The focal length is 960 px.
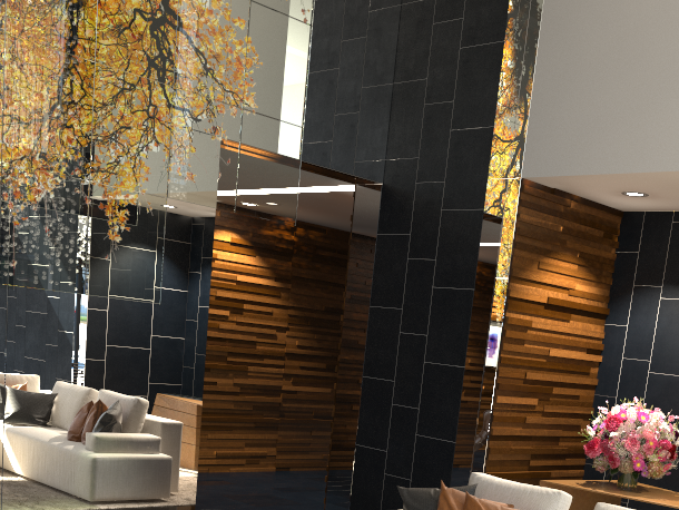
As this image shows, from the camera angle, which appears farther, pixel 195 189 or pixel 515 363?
pixel 515 363

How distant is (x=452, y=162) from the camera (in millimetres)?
7473

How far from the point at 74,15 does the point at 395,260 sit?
3.22 meters

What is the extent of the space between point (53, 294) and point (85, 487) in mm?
1222

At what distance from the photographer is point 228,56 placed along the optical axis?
5895mm

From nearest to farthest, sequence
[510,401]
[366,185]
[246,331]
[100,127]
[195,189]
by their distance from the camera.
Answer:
[100,127] → [195,189] → [510,401] → [366,185] → [246,331]

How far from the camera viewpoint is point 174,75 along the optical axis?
18.6ft

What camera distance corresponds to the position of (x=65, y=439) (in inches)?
242

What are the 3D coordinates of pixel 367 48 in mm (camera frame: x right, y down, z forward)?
(227, -1462, 7862)

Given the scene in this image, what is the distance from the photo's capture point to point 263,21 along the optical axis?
19.9ft

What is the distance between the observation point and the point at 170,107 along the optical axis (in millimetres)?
5641

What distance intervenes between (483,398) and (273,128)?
2348mm

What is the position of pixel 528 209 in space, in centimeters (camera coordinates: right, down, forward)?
(132, -31, 702)

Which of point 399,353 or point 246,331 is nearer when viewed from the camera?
point 399,353

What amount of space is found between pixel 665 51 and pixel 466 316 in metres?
2.12

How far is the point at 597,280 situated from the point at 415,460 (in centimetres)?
199

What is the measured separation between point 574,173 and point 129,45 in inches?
114

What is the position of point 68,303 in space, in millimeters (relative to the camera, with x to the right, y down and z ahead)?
(-1664, 309, 6199)

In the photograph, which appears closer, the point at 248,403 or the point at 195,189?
the point at 195,189

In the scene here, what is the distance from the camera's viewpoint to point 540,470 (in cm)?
726

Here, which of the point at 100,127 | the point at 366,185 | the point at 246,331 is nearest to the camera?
the point at 100,127

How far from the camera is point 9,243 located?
5012 mm

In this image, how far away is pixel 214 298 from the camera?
34.3ft
